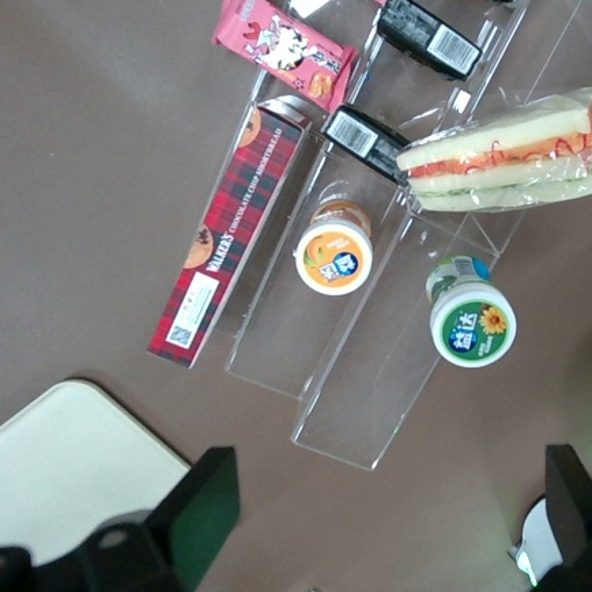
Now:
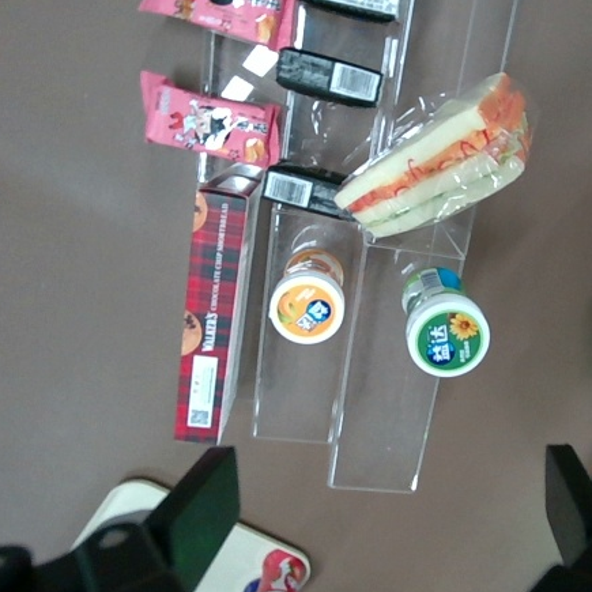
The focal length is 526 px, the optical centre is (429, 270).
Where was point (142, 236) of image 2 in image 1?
[171, 136]
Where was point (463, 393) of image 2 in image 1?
[437, 389]
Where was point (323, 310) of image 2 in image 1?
[349, 265]
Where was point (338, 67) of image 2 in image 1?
[442, 29]
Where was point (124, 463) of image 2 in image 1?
[77, 360]
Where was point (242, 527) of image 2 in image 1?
[176, 459]
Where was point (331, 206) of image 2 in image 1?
[389, 164]
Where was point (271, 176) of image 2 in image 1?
[340, 115]
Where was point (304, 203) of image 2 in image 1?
[363, 153]
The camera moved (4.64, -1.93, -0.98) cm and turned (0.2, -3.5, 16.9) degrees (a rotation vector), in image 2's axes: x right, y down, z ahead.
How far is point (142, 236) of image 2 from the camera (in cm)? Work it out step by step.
In image 1: (171, 136)
Lens distortion: small
Without the rotation = (171, 136) rotated by (-0.2, 3.5, -16.9) degrees = (183, 216)
Parallax in x = 183 - 142 = 41 px
Pixels from centre = 183 - 429 = -246 px
Depth = (focal length * move right - pixels from centre * move ahead) / parallax = (526 * 4.64 - (-246) * (-0.98)) / 41 = (2440.64 - 241.08) / 41 = 2199.56 / 41 = 53.6 cm
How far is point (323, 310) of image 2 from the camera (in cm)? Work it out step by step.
In image 1: (349, 265)
Lens distortion: small
Without the rotation = (349, 265) rotated by (-0.2, 3.5, -16.9) degrees = (383, 285)
Parallax in x = 383 - 323 = 60 px
Pixels from centre = 383 - 429 = -46 px
Depth = (focal length * move right - pixels from centre * move ahead) / parallax = (526 * 4.64 - (-46) * (-0.98)) / 60 = (2440.64 - 45.08) / 60 = 2395.56 / 60 = 39.9 cm
